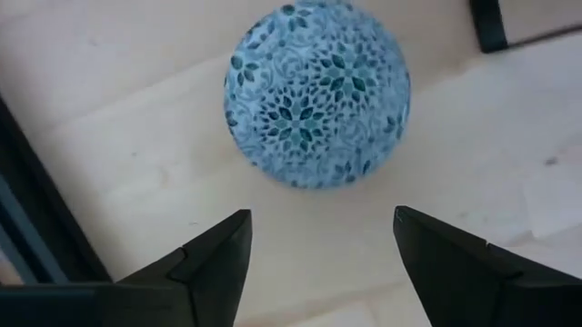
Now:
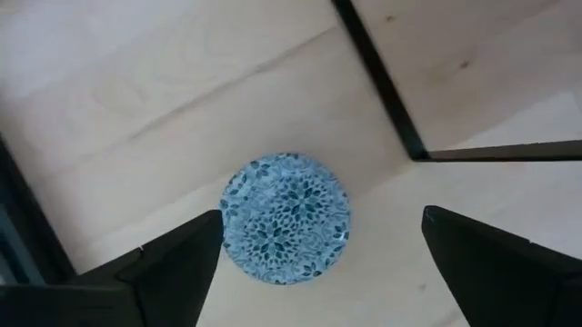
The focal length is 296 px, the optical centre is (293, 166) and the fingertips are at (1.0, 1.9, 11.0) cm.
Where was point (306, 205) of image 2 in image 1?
[354, 80]
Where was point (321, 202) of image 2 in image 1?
[375, 78]
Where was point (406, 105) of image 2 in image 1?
out of view
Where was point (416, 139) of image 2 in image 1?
[496, 22]
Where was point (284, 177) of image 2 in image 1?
[329, 33]
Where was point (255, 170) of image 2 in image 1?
[287, 17]
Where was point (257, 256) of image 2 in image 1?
[273, 144]
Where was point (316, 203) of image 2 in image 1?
[369, 79]
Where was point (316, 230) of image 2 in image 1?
[362, 118]
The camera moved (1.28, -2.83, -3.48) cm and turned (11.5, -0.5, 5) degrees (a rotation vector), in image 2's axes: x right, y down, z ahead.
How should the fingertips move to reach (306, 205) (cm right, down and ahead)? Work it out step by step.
In image 1: (354, 80)
Lens distortion: small
Corrected for the turn = (354, 80) rotated by (-11.5, 0.5, -5) degrees = (349, 137)
Parallax in y = 137 - 205 = -68 px
Pixels from centre = 137 - 166 = -29 px
Depth = (focal length * move down - pixels from centre * move ahead) / parallax = (296 * (-2.83) - (-29) * (-3.48)) / (-68) = (-837.68 - 100.92) / (-68) = -938.6 / (-68) = 13.8 cm
Right of the camera = (x - centre x) * depth / focal length = (306 - 293) * 13.8 / 296 = 0.6 cm
Down from the camera = (y - centre y) * depth / focal length = (205 - 166) * 13.8 / 296 = 1.8 cm
Offset = (right, down, depth) - fingertips = (0.6, 1.8, 13.8) - (1.0, 1.9, 11.0) = (-0.4, -0.1, 2.8) cm
If I closed now, would that point be between the fingertips? no
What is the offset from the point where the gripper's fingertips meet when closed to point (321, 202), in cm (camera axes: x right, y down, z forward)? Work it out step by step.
In image 1: (375, 78)
Lens distortion: small
Corrected for the turn = (375, 78) rotated by (-11.5, 0.5, -5) degrees = (369, 133)
Parallax in y = 133 - 202 = -69 px
Pixels from centre = 133 - 166 = -33 px
Depth = (focal length * move down - pixels from centre * move ahead) / parallax = (296 * (-2.83) - (-33) * (-3.48)) / (-69) = (-837.68 - 114.84) / (-69) = -952.52 / (-69) = 13.8 cm
Right of the camera = (x - centre x) * depth / focal length = (321 - 293) * 13.8 / 296 = 1.3 cm
Down from the camera = (y - centre y) * depth / focal length = (202 - 166) * 13.8 / 296 = 1.7 cm
Offset = (right, down, depth) - fingertips = (1.3, 1.7, 13.8) - (1.0, 1.9, 11.0) = (0.3, -0.2, 2.8) cm
If I closed now, would that point be between the fingertips? no
